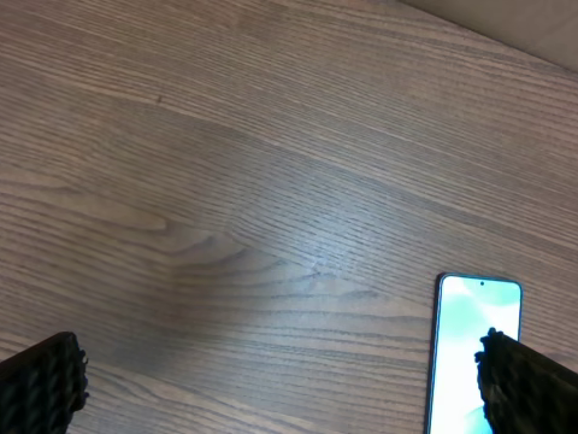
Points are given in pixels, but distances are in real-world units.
range the point at (519, 82) to the point at (196, 141)	30.2 centimeters
the point at (519, 82) depth (from camera)	37.1 centimeters
the point at (478, 76) z-depth	36.5 centimeters
measured depth of the point at (301, 311)	32.7 centimeters
distance from camera to the point at (444, 65)	36.1 centimeters
range the point at (301, 311) to the point at (444, 65)	25.6 centimeters
Euclidean the point at (577, 154)–the point at (271, 31)	30.5 centimeters
